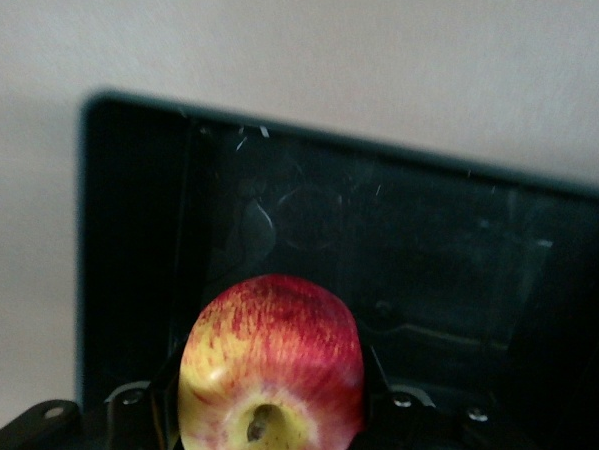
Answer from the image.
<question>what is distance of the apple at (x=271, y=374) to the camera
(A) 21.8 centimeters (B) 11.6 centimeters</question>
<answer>(B)</answer>
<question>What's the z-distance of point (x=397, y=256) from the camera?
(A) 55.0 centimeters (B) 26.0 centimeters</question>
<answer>(B)</answer>
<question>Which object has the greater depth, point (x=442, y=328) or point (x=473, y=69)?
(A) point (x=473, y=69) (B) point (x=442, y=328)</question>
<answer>(B)</answer>
